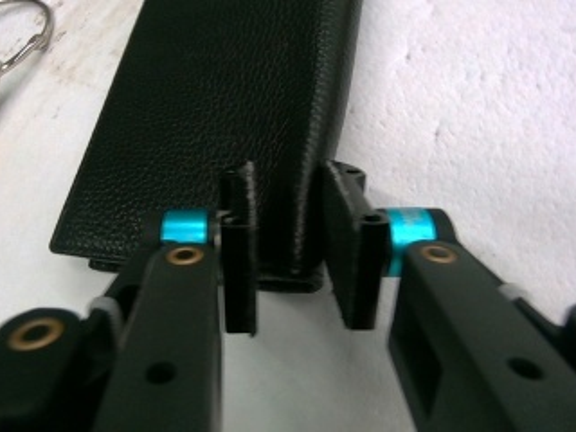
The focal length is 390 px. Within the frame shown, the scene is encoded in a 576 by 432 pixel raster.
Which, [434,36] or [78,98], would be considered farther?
[78,98]

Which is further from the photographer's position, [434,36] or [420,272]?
[434,36]

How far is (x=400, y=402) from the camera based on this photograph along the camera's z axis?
98mm

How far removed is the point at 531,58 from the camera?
0.125 metres

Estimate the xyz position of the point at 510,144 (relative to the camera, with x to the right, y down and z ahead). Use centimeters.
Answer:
(6.3, -2.0, 11.6)

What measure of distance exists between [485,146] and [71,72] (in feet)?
0.628

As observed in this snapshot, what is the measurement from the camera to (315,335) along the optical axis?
10.9 centimetres

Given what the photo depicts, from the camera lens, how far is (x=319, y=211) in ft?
0.341

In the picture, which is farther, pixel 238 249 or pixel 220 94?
pixel 220 94

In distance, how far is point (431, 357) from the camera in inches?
2.67

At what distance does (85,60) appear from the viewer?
19.2cm

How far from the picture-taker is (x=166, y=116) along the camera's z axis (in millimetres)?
132

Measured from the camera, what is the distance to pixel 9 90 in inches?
7.94

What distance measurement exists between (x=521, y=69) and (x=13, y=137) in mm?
216

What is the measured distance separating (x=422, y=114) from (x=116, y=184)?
102 millimetres

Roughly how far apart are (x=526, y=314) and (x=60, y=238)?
0.129 metres

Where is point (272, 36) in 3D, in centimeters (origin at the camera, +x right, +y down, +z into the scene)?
(-0.5, -6.0, 13.0)

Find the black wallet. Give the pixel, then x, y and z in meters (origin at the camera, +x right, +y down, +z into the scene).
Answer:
(209, 116), at (-0.026, -0.032, 0.125)
